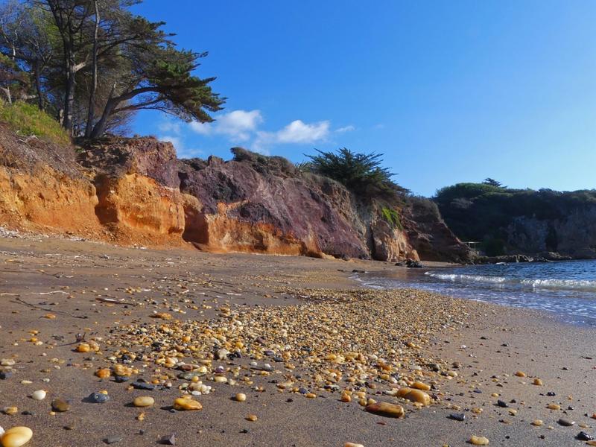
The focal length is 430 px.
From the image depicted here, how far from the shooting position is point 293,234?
21641 millimetres

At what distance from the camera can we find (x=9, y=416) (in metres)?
1.81

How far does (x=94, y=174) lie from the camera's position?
1391cm

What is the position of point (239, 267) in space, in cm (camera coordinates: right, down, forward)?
(-172, 128, 1273)

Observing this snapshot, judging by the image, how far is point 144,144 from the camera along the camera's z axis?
52.3ft

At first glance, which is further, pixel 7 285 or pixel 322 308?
pixel 322 308

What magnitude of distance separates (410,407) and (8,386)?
7.11 ft

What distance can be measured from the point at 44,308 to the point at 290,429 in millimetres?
2891

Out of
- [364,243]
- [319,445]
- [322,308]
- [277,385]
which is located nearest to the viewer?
[319,445]

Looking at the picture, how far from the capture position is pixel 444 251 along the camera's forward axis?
3678 centimetres

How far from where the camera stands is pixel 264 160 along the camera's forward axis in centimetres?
2469

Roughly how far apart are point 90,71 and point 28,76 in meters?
2.94

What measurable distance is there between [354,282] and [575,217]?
5768 cm

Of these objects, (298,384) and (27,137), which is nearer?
(298,384)

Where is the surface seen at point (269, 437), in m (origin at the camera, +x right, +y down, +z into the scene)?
(-0.13, 0.98, 1.97)

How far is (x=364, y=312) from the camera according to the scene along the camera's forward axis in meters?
6.43

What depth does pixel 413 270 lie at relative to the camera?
865 inches

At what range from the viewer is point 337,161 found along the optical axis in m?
31.7

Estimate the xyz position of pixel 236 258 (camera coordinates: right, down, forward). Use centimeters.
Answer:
(-222, 125, 1558)

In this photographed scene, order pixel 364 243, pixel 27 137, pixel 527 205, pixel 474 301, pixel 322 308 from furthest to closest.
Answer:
pixel 527 205 → pixel 364 243 → pixel 27 137 → pixel 474 301 → pixel 322 308

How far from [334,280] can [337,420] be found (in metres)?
9.91

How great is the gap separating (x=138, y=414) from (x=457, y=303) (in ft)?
24.4
